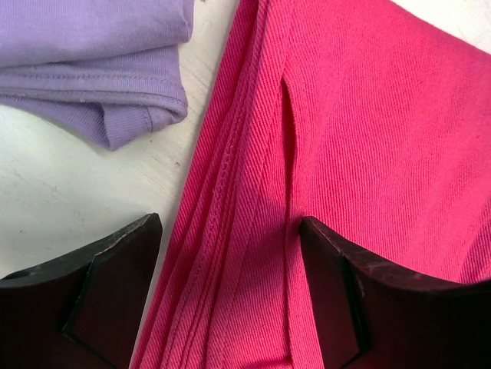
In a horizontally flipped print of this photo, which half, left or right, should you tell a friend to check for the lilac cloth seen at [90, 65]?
Right.
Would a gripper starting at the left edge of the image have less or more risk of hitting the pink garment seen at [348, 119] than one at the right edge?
Less.
